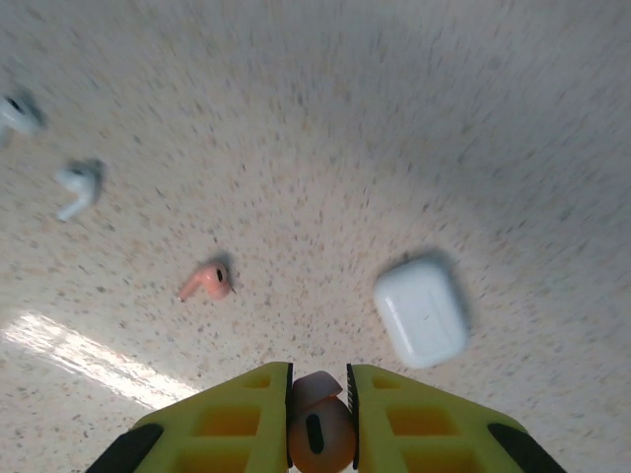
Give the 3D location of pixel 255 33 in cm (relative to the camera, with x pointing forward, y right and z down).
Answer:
(22.6, -3.6, -12.2)

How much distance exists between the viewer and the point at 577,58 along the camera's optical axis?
0.234 metres

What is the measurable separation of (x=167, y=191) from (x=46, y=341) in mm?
113

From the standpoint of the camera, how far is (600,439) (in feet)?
0.788

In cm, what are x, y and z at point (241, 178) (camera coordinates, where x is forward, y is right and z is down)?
(22.8, -4.5, -3.6)

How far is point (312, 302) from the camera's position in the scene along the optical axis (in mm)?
231

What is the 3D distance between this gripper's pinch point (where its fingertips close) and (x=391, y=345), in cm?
15.0

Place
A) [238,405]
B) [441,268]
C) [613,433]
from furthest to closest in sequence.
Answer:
1. [613,433]
2. [441,268]
3. [238,405]

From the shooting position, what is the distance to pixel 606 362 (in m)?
0.239

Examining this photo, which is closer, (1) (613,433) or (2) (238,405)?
(2) (238,405)

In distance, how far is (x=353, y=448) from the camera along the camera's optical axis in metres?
0.078

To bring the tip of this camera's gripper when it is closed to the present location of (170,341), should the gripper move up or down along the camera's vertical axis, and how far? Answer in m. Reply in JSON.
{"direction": "down", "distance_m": 0.025}

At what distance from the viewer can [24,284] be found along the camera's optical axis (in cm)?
22.4

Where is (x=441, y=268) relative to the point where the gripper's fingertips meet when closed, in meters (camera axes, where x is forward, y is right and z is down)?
(0.125, 0.069, -0.019)

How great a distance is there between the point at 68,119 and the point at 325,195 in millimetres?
157

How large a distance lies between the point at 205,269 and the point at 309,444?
0.154 m

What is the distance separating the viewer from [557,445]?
23.9 cm

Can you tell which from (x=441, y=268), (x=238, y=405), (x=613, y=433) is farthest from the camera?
(x=613, y=433)

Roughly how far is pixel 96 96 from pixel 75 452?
211 millimetres

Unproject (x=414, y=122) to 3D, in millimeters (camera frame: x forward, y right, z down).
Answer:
(231, 59, -71)

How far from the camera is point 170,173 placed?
226 millimetres

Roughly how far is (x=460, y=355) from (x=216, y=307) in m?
0.151

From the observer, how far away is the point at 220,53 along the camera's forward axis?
225mm

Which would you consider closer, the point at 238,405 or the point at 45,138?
the point at 238,405

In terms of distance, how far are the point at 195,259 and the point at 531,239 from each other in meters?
0.204

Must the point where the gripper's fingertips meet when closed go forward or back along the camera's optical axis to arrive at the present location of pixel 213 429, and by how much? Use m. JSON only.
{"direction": "back", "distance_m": 0.022}

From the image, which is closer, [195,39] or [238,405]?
[238,405]
